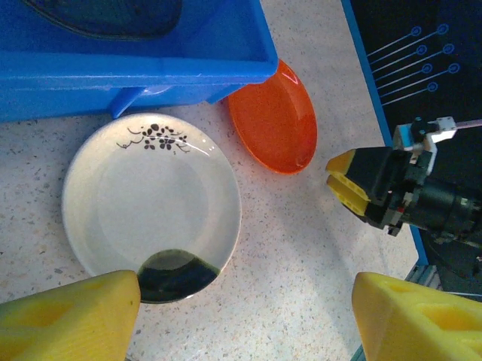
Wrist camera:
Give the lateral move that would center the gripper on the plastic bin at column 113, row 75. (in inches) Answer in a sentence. Taken left-right from the claw, the plastic bin at column 113, row 75 is located 2.5 in to the left.
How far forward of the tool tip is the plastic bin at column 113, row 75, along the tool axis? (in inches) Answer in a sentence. The forward offset of the plastic bin at column 113, row 75 from the gripper's fingertips along the tool axis is 3.2 in.
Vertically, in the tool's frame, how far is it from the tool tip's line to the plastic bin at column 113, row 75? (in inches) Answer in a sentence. In the end effector frame, the vertical misalignment between the approach axis and the plastic bin at column 113, row 75 is 2.1 in up.
